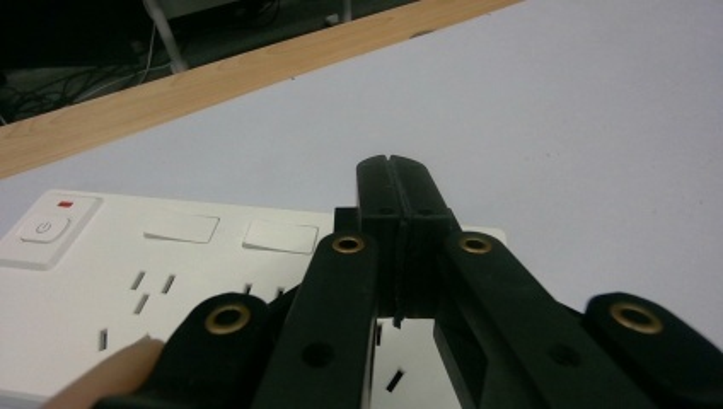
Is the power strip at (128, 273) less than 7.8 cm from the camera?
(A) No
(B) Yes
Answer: (A)
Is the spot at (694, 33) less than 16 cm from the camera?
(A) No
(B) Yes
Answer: (A)
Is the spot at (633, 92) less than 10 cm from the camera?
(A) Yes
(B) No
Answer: (B)
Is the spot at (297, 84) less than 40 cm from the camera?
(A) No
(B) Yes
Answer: (B)
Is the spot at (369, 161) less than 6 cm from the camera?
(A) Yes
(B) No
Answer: (B)
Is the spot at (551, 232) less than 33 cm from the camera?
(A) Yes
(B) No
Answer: (A)
